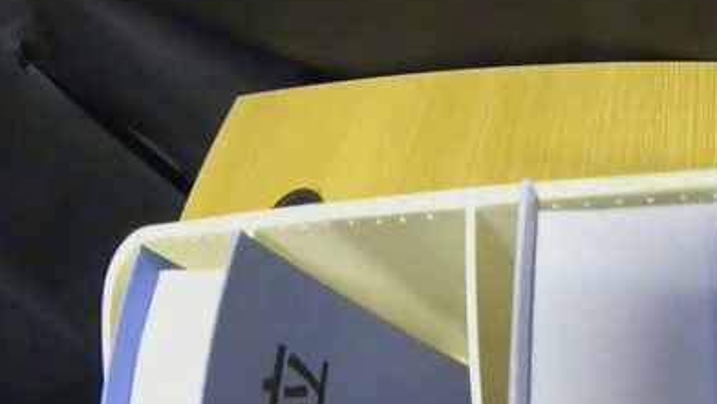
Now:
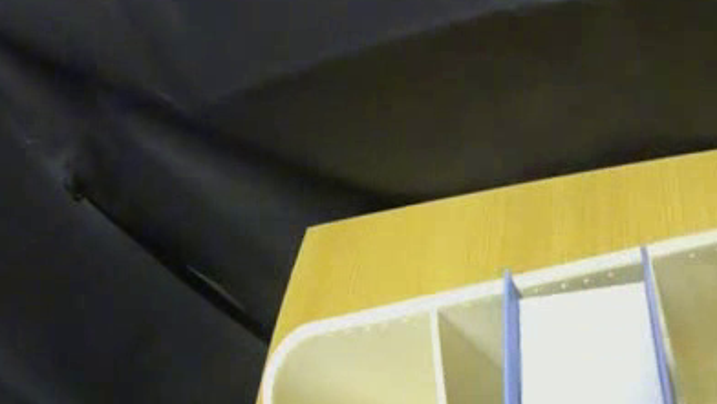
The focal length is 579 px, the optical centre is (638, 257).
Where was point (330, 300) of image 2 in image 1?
[249, 170]
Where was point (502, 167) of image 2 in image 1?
[433, 56]
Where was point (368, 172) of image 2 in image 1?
[299, 47]
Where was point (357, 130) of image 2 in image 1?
[288, 9]
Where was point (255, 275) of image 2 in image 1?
[188, 135]
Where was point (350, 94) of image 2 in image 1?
out of view
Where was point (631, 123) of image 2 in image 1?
[572, 25]
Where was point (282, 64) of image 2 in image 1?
out of view
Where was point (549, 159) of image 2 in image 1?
[482, 53]
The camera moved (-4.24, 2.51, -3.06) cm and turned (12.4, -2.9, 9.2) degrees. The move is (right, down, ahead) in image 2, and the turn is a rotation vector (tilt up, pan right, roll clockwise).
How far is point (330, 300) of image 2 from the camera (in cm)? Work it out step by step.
In image 1: (249, 170)
Lens distortion: too large to triangulate
Depth by eye: about 45.5 cm
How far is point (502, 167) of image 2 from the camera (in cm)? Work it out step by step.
In image 1: (433, 56)
Lens distortion: too large to triangulate
Depth by eye: about 46.9 cm
